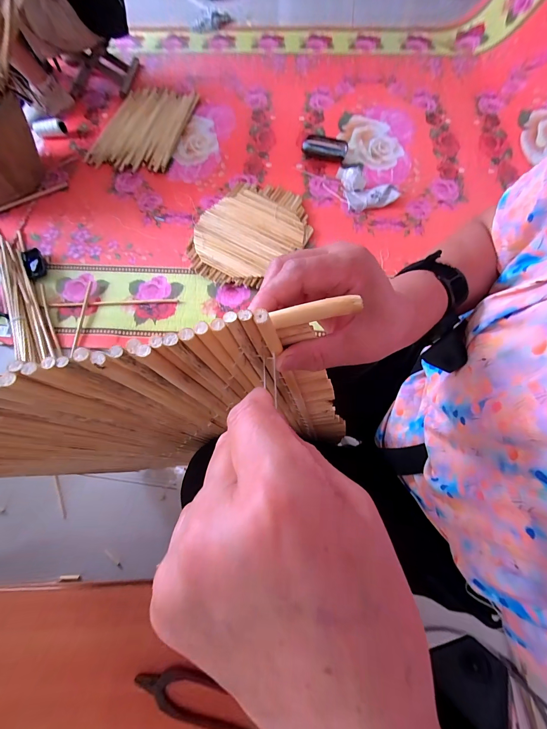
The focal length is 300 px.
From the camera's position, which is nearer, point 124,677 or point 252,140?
point 124,677

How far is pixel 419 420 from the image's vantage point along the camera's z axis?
0.337 metres

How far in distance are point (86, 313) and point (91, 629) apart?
0.713 m

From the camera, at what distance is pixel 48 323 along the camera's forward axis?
2.679ft

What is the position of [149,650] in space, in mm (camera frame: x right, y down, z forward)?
(-159, 367, 380)

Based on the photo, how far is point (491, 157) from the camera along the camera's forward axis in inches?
40.29

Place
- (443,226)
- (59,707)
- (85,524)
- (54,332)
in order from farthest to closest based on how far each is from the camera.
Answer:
(443,226)
(54,332)
(85,524)
(59,707)

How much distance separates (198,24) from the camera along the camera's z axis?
1.238m

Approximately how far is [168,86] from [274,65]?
0.418 meters

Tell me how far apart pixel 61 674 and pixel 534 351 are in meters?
0.625

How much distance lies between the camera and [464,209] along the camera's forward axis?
37.02 inches

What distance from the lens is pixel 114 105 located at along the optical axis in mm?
1172

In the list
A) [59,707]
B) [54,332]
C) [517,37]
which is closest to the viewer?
[59,707]

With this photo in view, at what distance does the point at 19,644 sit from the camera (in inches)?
15.31

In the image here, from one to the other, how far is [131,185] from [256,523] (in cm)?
120.5

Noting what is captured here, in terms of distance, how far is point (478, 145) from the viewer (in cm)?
105.4

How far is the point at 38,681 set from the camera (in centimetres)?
37.5

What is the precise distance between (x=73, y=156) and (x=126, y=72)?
463 mm

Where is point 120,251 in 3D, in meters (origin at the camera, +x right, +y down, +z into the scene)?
(-0.471, -0.349, 0.913)

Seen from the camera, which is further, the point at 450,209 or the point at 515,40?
the point at 515,40

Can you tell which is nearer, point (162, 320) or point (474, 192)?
point (162, 320)

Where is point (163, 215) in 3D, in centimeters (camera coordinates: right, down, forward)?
(-35.2, -47.9, 95.1)

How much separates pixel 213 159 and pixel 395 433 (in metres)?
1.105
